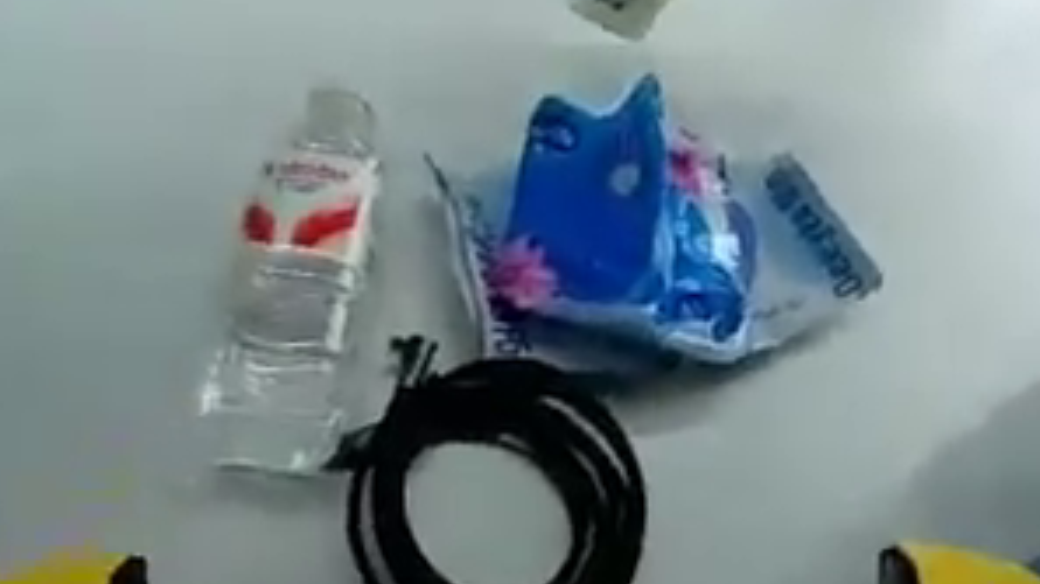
<question>Is the untouched bottle too wide to grasp if the fingers open to 80 millimeters? True or false?</question>
<answer>False.</answer>
<question>Keeping the camera still, which direction would the untouched bottle have to move to be centred left-to-right in the image? Answer left or right.</question>
<answer>Right.</answer>
<question>For a robot that picked up the blue tissue pack, which way would it carry it to reach the untouched bottle, left or right in the frame?</question>
<answer>Left.</answer>
